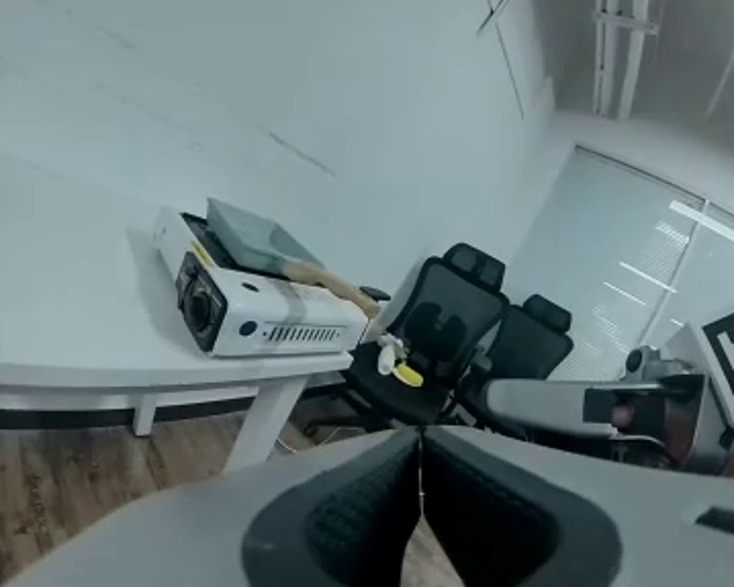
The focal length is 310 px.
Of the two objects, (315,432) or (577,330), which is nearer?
(315,432)

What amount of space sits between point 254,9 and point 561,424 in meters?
0.978

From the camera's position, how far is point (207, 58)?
59.1 cm

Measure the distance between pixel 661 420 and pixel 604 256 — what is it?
2.434 meters

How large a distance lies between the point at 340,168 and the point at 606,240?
208.0 centimetres

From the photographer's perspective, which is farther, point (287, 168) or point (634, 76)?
point (634, 76)

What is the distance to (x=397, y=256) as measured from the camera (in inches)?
61.81

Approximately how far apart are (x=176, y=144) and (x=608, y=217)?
263.7 cm

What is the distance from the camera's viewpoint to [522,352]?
77.04 inches

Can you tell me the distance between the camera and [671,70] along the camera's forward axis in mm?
1430

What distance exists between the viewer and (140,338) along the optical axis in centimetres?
31.5

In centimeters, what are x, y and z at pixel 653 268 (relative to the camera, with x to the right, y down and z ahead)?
(207.8, -16.0, 168.3)

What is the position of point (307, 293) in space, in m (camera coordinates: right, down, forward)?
(-0.091, 0.000, 0.475)

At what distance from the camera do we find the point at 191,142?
0.693 metres

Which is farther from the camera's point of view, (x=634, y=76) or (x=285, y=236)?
(x=634, y=76)

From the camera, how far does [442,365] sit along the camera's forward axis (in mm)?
1631

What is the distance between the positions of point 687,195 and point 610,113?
0.954 m

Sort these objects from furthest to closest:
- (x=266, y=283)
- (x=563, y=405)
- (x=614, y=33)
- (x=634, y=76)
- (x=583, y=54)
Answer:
(x=583, y=54) > (x=634, y=76) > (x=614, y=33) > (x=266, y=283) > (x=563, y=405)

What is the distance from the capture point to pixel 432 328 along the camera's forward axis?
5.433ft

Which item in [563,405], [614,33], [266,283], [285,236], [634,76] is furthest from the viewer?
[634,76]

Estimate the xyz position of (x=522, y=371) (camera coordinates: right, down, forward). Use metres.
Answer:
(1.060, 0.553, 1.935)

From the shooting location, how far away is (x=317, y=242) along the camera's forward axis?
1177mm

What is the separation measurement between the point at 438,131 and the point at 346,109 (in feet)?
1.855
